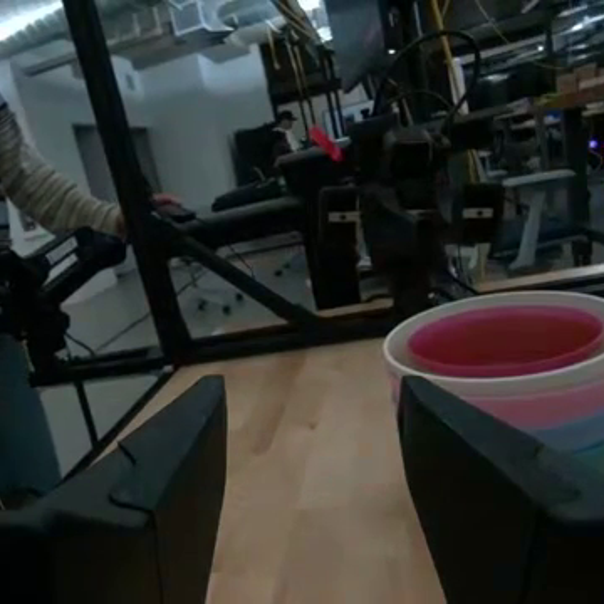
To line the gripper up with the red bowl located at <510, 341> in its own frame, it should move 17.6 cm to the right and 11.0 cm down.
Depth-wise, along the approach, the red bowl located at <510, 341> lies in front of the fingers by 26.8 cm.
